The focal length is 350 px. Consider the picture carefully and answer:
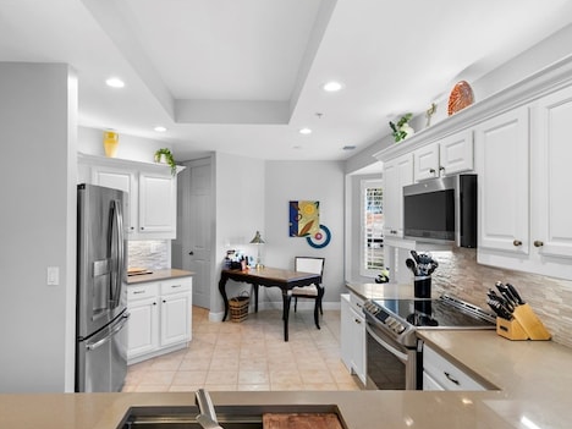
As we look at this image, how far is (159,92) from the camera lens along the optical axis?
2956mm

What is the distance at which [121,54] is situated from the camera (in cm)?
207

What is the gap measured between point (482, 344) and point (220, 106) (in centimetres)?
300

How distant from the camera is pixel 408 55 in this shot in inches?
85.9

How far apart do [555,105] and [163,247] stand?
412 cm

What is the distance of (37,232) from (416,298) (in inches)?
111

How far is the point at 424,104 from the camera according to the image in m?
3.10

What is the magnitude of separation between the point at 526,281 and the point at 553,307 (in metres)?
0.21

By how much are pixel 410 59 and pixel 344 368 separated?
288 cm

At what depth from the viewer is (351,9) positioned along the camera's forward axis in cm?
166

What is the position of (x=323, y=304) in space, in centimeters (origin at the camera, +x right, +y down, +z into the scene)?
(60, 151, 590)

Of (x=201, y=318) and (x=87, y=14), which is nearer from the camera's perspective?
(x=87, y=14)

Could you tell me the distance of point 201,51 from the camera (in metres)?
2.53

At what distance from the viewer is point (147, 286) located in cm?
354

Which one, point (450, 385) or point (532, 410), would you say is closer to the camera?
point (532, 410)

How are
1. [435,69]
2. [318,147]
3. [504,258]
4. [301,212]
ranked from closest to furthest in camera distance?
[504,258]
[435,69]
[318,147]
[301,212]

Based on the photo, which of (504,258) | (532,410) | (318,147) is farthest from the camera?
(318,147)

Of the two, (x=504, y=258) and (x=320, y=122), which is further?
(x=320, y=122)

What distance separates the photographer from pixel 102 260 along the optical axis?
2450mm

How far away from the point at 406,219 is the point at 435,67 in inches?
46.0

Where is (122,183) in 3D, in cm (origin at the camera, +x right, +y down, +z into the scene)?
(-185, -35, 381)

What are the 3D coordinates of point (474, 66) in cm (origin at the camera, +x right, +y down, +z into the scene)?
(121, -96, 236)

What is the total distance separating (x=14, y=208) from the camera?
6.63 feet
